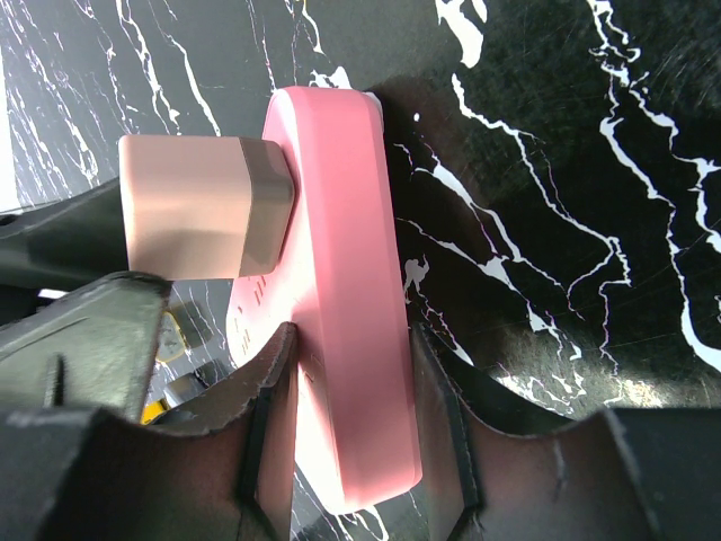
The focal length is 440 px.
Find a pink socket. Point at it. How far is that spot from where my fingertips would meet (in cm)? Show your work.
Where the fingertips would meet: pixel (359, 332), depth ≈ 14.9 cm
Pink socket: pixel (334, 284), depth ≈ 12.6 cm
Forward = object depth - fingertip depth = 12.6 - 14.9 = -2.3 cm
Right of the fingertips ≈ -0.7 cm
Down from the fingertips ≈ -1.7 cm
Total distance = √(forward² + right² + down²) = √((-2.3)² + (-0.7)² + (-1.7)²) = 2.9 cm
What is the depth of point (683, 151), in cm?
9.5
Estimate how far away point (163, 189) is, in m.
0.113
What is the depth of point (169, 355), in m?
0.387
